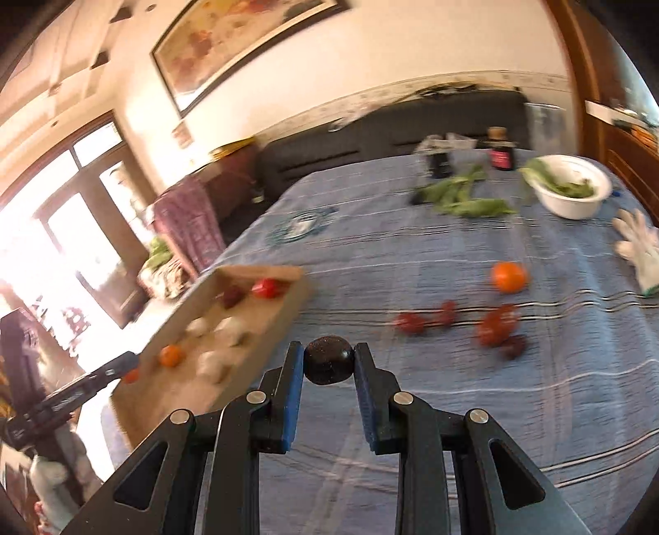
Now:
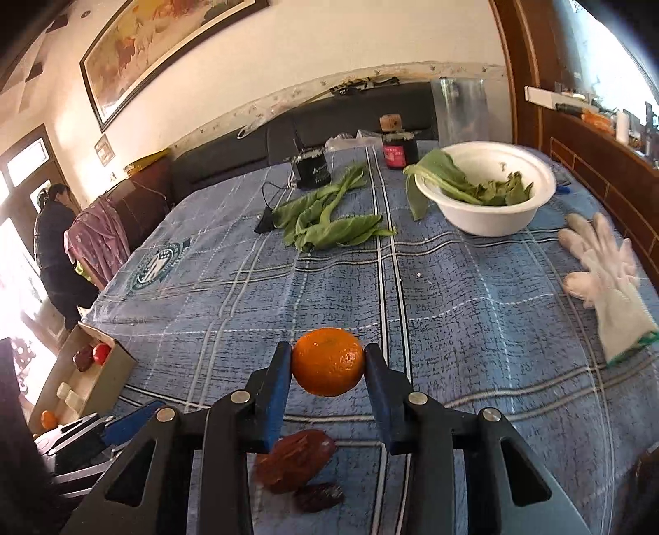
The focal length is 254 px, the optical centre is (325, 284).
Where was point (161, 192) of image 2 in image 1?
[250, 176]
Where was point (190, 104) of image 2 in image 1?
[276, 97]
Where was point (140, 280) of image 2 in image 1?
[285, 236]
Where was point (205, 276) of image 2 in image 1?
[370, 231]
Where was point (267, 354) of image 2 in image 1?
[457, 275]
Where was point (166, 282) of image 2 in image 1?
[323, 236]
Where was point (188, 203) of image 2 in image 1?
[309, 182]
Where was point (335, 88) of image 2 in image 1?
[421, 91]
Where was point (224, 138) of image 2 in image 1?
[315, 131]
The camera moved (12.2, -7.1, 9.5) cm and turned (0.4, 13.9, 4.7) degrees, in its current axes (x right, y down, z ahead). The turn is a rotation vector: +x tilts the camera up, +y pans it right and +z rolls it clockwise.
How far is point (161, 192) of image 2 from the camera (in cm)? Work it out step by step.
Match in image 1: (250, 176)
Lens distortion: too large to triangulate
Estimated depth ~ 141.1 cm
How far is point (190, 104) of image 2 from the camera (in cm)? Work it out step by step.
Match in image 1: (276, 97)
Lens distortion: too large to triangulate
Estimated depth ~ 121.2 cm
